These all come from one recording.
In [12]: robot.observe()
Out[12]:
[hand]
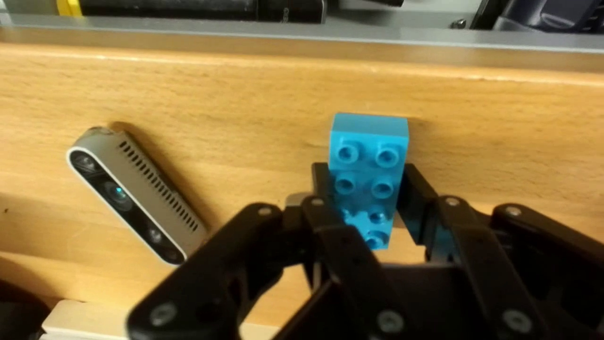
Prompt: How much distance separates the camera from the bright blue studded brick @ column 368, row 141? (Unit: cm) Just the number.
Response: 14.9

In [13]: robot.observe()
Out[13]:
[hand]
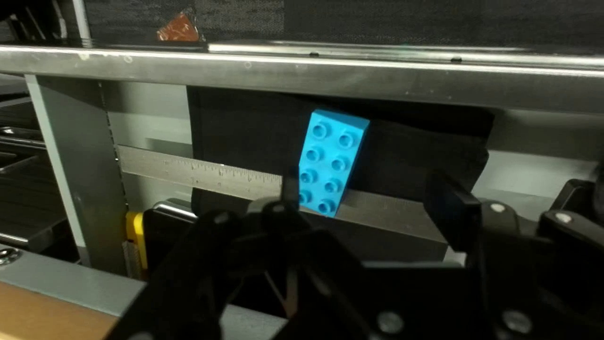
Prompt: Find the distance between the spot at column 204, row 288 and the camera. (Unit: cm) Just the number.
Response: 8.9

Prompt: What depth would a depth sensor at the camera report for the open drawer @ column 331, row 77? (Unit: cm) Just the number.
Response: 17.9

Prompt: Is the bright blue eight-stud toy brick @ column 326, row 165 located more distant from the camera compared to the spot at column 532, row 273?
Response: yes

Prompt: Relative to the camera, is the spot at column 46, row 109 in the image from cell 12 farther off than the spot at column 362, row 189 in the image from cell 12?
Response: yes

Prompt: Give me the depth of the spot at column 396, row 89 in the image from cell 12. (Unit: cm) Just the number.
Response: 15.3

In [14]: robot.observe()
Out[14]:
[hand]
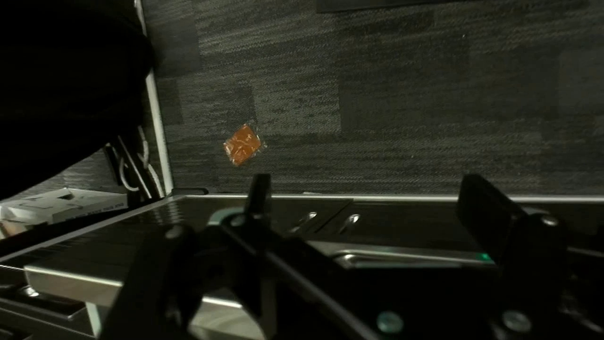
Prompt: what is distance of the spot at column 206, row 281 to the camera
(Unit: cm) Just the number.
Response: 11.5

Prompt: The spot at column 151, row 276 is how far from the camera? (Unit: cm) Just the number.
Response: 8.8

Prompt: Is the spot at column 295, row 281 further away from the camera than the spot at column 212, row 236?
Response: no

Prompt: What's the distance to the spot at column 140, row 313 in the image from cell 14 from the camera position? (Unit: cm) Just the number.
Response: 7.7

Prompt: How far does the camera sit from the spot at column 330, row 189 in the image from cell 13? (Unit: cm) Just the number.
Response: 22.8

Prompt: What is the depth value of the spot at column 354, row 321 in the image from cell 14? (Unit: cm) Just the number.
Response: 7.0

